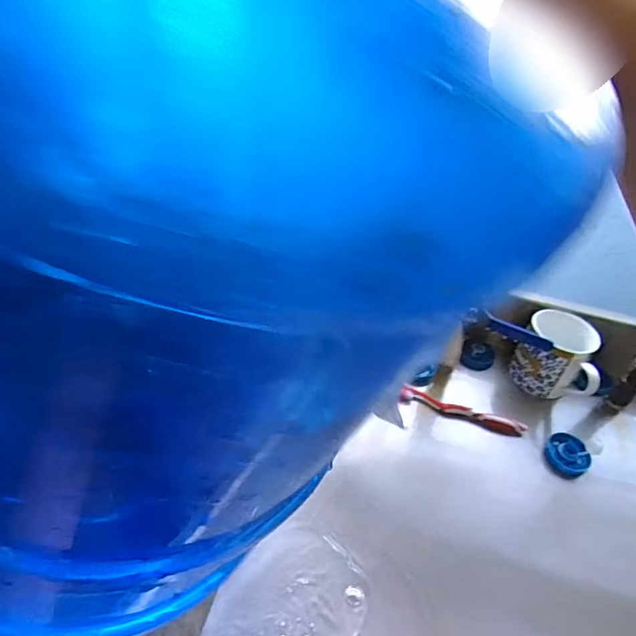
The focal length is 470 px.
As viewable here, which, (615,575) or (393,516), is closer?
(393,516)

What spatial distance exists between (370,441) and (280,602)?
227mm

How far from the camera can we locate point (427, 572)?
0.496 m

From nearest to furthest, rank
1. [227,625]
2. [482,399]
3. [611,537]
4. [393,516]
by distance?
[227,625]
[393,516]
[611,537]
[482,399]

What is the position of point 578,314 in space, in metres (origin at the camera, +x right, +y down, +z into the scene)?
(0.372, -0.005, 0.678)

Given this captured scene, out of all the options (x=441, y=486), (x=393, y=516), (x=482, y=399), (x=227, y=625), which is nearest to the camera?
(x=227, y=625)

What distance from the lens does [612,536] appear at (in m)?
0.668

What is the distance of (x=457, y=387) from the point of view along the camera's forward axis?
94.3cm

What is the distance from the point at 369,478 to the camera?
1.896ft

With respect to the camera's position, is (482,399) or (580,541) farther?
(482,399)

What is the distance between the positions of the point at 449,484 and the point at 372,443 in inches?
4.33

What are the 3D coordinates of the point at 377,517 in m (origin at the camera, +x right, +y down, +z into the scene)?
(0.067, 0.226, 0.538)

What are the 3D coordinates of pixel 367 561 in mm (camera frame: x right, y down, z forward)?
(52, 259, 506)

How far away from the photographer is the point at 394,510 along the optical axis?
55.3 centimetres

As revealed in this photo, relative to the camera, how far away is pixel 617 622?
470mm

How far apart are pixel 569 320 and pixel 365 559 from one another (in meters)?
0.442

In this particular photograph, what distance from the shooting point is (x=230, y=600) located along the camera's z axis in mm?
465

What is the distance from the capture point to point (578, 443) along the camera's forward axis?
619mm

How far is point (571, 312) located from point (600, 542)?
0.328m

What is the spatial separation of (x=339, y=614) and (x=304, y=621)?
0.035 metres

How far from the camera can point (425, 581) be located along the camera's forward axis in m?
0.491

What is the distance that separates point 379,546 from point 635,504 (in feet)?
1.286

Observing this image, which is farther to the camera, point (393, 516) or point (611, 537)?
point (611, 537)
